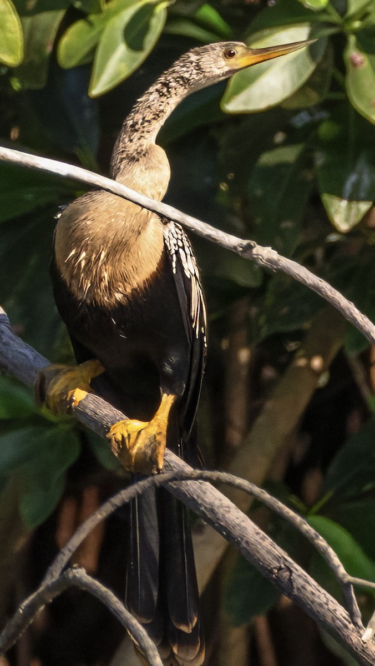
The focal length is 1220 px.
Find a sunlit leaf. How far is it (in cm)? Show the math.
Position in the image: (274, 71)
Edges: (227, 111), (324, 38)
Size in pixels = √((324 − 227)² + (111 − 38)²) = 121 px
Physical size ≈ 12.5 cm
Distance from the camera = focal length × physical size ÷ size in pixels = 1220 × 12.5 ÷ 121 = 126.0 cm
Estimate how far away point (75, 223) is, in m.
1.248
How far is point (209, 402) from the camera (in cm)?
174.8
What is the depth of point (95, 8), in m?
1.314
